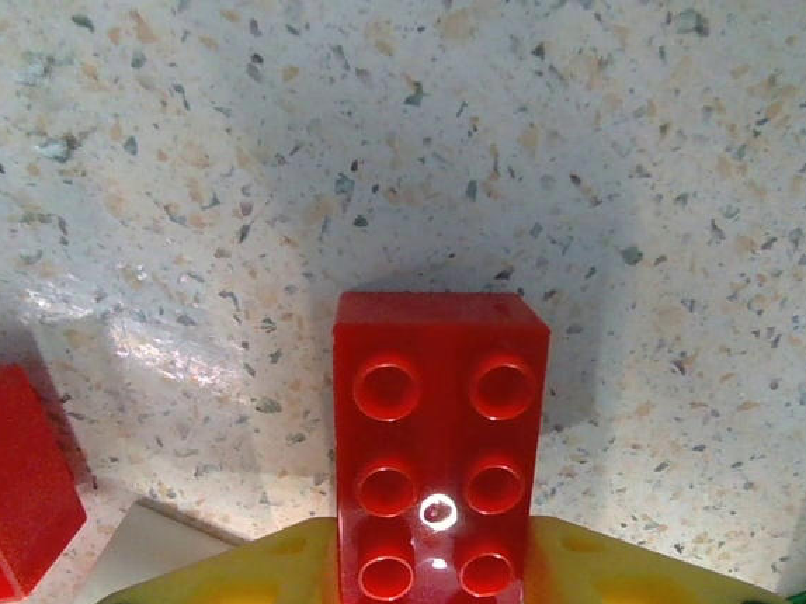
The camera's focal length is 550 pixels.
The white lego at 172,540 is placed, relative to the red eight-stud lego at 440,423, to the left in this shot.
Looking at the image, the red eight-stud lego at 440,423 is positioned relative to the white lego at 172,540 in this vertical direction: up.
